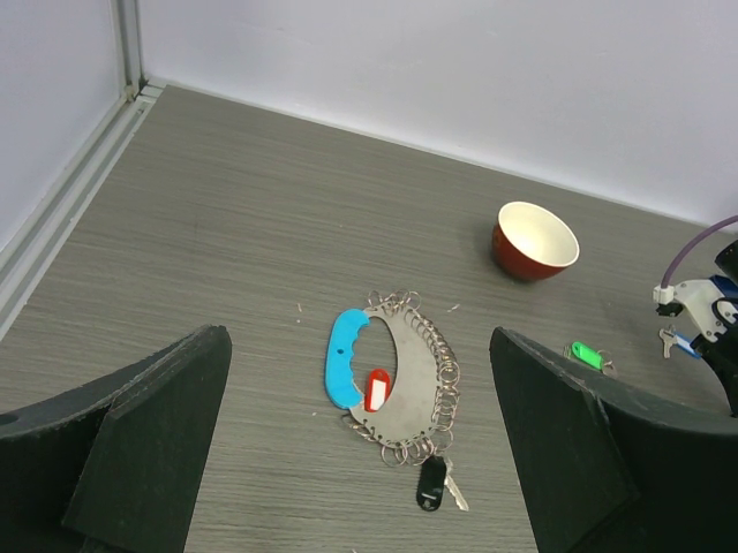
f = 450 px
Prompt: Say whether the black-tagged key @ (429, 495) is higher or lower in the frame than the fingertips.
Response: In the frame, the black-tagged key @ (429, 495) appears lower than the fingertips.

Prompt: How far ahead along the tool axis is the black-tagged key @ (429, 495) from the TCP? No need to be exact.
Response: 23 millimeters more.

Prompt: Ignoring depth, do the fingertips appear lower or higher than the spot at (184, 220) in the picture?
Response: The fingertips are lower in the picture.

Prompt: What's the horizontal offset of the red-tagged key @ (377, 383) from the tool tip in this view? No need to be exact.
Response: Approximately 12 millimeters to the right.

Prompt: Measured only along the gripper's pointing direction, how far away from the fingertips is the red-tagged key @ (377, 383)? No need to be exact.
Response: Estimated 123 millimeters.

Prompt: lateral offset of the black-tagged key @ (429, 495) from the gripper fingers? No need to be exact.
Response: For the black-tagged key @ (429, 495): 55 millimeters to the right.

